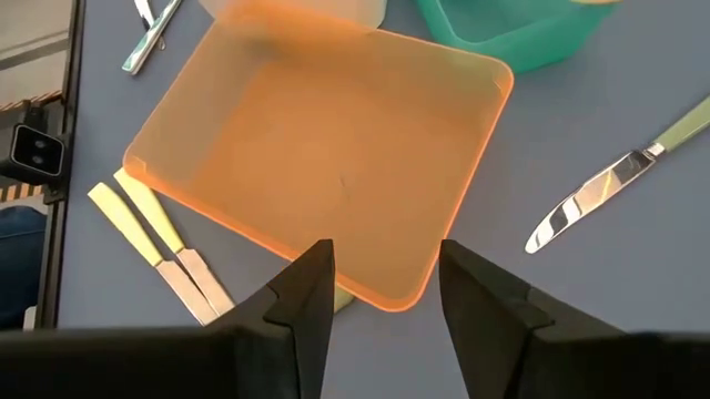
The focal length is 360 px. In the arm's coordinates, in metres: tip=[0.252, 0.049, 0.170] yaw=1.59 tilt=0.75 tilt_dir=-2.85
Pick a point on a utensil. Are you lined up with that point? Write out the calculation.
Utensil: at (612, 178)
Going straight down, the gripper lands at: (416, 295)
Gap right in the picture ~ 0.148 m
Gap up in the picture ~ 0.089 m
Picture right, in the arm's axes = (cos(yaw), sin(yaw)) = (cos(1.59), sin(1.59)) = (-0.019, 1.000)
Picture up, in the arm's axes = (-sin(yaw), cos(yaw)) = (-1.000, -0.019)
Move = gap right * picture right + gap up * picture up = 0.148 * (-0.019, 1.000) + 0.089 * (-1.000, -0.019) = (-0.092, 0.146) m
Target = tip + move = (0.252, 0.049) + (-0.092, 0.146) = (0.160, 0.195) m
Length of the move = sqrt((-0.092)**2 + 0.146**2) = 0.173 m
Lined up (within 0.02 m)? 0.173 >= 0.02, so no
